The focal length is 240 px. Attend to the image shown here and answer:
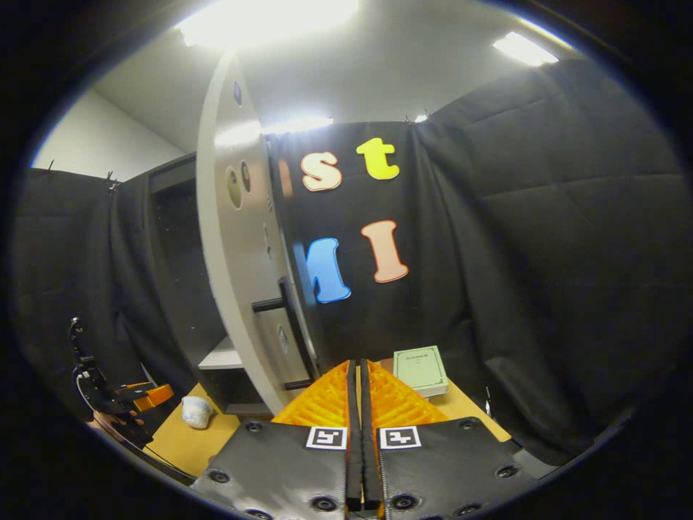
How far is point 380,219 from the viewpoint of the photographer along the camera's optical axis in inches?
16.11

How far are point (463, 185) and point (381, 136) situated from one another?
214 millimetres

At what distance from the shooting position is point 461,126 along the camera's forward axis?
0.989ft

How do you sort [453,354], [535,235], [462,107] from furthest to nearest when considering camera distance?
[453,354] > [462,107] > [535,235]

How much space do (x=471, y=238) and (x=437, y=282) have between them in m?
0.11

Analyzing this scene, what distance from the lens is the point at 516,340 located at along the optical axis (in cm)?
26.7

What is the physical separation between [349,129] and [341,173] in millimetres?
130

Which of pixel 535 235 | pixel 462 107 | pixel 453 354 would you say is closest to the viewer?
pixel 535 235

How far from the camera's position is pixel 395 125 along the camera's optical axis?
423mm

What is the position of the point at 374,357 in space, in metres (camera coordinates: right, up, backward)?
(0.052, -0.212, -0.403)

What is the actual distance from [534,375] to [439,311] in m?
0.23

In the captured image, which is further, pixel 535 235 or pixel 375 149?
pixel 375 149

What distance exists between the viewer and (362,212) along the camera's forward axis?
40.6 centimetres

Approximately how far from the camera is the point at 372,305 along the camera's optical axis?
0.40 m

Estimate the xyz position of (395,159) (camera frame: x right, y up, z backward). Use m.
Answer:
(0.096, 0.228, -0.416)

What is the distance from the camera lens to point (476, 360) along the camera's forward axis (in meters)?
0.33

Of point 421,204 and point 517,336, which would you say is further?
point 421,204

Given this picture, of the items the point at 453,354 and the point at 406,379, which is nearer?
the point at 406,379

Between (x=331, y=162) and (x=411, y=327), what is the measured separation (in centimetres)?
38.9

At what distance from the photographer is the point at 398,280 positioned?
16.09 inches

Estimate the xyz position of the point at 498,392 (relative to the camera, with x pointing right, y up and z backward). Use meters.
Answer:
(0.263, -0.261, -0.273)

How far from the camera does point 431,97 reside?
1.427 feet

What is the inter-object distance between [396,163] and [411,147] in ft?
0.20
